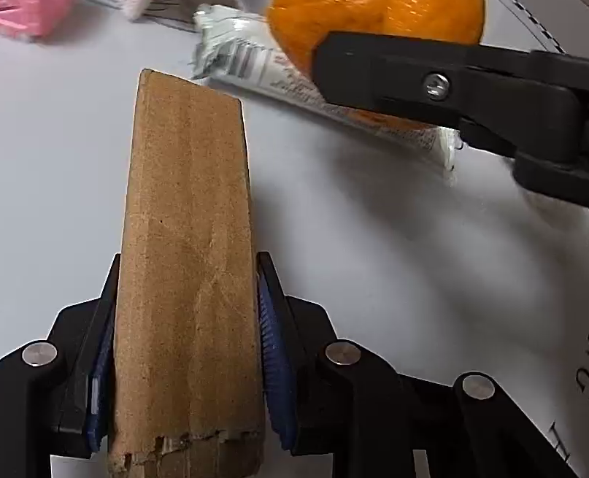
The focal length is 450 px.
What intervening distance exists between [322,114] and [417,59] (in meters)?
0.118

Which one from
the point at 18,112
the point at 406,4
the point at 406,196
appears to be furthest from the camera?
the point at 406,196

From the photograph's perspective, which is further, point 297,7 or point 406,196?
point 406,196

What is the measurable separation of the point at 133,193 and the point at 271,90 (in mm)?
109

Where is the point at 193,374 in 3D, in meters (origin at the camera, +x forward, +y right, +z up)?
(0.082, -0.018, -0.026)

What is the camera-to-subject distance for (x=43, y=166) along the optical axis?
0.465 feet

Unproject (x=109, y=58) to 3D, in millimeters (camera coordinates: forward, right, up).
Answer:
(177, -81, 80)

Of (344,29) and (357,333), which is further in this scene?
(357,333)

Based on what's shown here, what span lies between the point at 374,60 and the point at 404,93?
11 mm

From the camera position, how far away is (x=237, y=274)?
0.100 meters

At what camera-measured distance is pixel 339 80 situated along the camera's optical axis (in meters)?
0.102

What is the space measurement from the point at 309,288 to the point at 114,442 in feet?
0.327

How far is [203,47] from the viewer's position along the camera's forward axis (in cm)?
17.8

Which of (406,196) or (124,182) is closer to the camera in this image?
(124,182)

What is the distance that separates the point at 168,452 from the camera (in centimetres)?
7.3

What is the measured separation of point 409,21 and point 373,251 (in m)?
0.097

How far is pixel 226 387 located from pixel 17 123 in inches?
5.19

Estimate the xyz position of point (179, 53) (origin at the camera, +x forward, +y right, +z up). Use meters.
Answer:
(0.193, -0.052, 0.087)

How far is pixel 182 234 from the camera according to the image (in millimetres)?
96

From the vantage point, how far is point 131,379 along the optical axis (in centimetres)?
7.5

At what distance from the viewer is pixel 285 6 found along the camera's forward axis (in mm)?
111

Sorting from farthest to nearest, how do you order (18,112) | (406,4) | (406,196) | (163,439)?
(406,196) > (18,112) > (406,4) > (163,439)

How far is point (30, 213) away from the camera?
0.434 ft
